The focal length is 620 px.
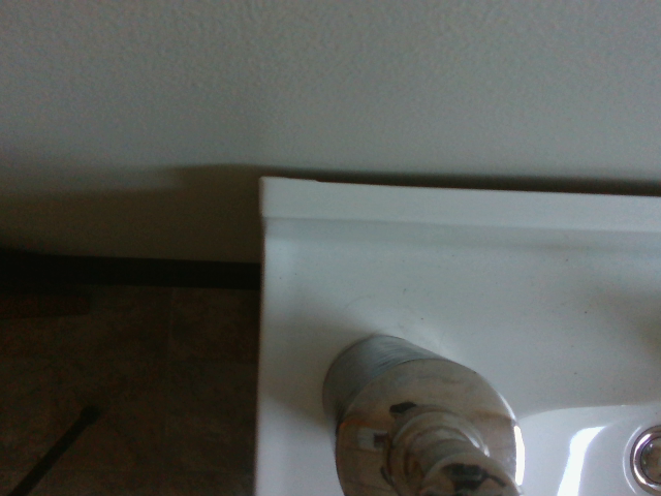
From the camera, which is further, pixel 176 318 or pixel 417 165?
pixel 176 318

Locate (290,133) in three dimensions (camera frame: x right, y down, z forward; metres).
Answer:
(-0.016, -0.042, 0.244)

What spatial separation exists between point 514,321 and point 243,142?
18.3cm

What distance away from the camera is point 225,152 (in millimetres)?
271

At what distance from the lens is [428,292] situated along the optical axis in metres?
0.342

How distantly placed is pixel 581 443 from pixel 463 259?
11.8cm

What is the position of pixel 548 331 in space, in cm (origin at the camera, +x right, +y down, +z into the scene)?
(11.9, 4.9, 34.5)

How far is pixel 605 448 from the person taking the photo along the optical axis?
0.344 metres

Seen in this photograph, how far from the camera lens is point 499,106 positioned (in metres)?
0.214

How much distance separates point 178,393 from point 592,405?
924 millimetres

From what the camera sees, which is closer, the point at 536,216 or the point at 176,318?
the point at 536,216

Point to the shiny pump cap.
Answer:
(418, 424)

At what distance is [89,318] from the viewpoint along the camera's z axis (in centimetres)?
114.5

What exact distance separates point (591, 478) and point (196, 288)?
2.948 feet

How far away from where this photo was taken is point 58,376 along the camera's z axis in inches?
44.90

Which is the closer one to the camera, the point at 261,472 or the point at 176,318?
the point at 261,472

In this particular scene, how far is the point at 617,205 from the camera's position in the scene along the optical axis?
29.0cm

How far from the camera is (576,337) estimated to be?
1.132 ft
